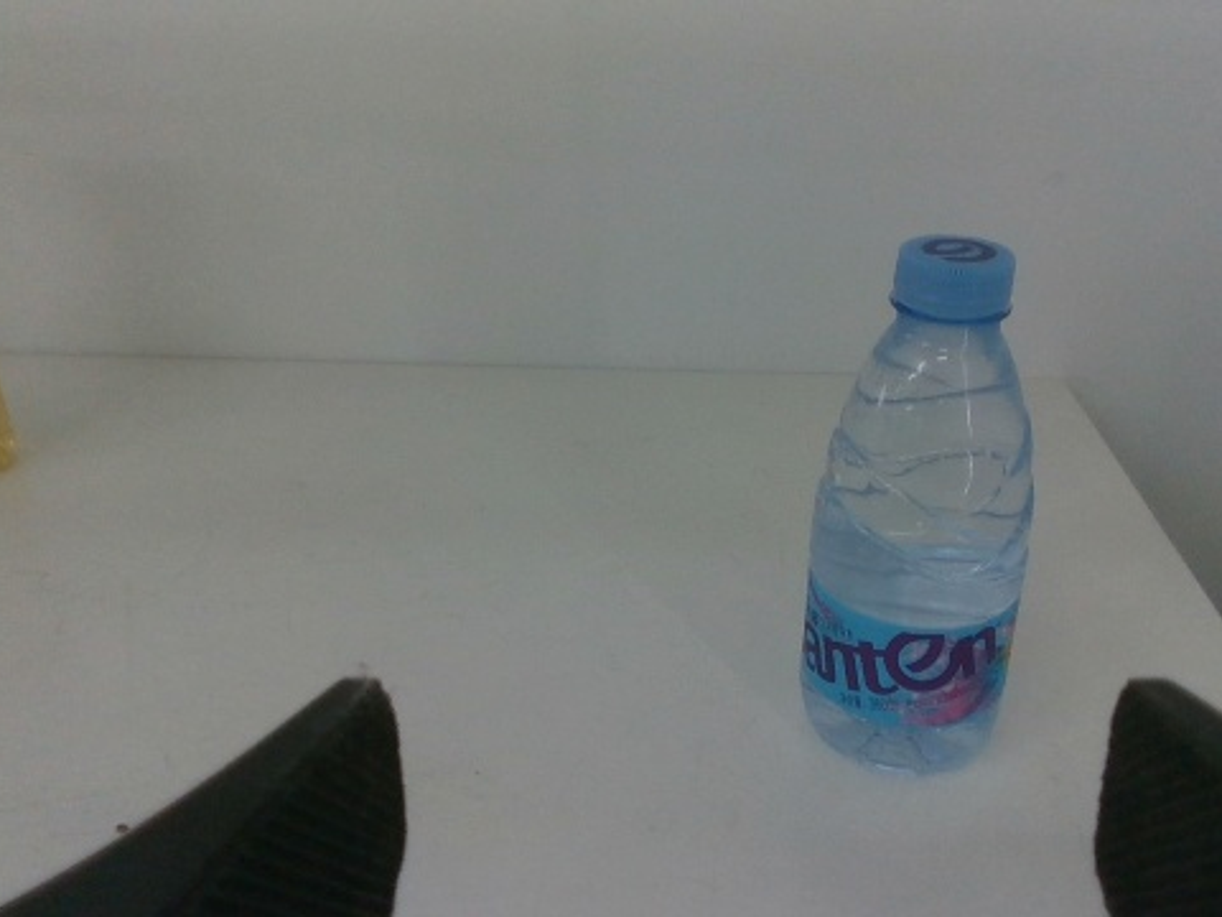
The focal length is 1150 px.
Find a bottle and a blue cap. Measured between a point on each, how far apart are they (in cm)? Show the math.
Bottle: pixel (922, 523), depth ≈ 33.0 cm
Blue cap: pixel (955, 271), depth ≈ 30.4 cm
Gap across the image ≈ 6.8 cm
Depth gap = 33.0 − 30.4 = 2.6 cm
Distance = √(gap across the image² + depth gap²) = √(6.8² + 2.6²) = 7.3 cm
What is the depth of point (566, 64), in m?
0.58
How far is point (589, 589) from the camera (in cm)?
46.2
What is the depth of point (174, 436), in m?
0.56
